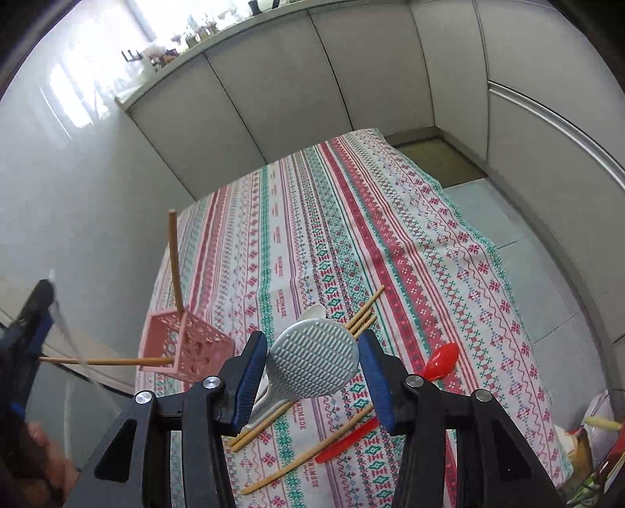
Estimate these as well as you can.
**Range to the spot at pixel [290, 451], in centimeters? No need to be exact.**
21 centimeters.

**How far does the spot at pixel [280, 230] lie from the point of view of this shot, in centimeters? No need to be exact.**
42 centimeters.

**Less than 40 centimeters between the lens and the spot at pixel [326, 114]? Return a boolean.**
False

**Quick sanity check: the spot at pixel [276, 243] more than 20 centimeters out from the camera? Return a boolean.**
True

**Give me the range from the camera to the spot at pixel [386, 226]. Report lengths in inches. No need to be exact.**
13 inches.

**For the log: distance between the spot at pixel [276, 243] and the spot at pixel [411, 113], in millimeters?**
945 millimeters.

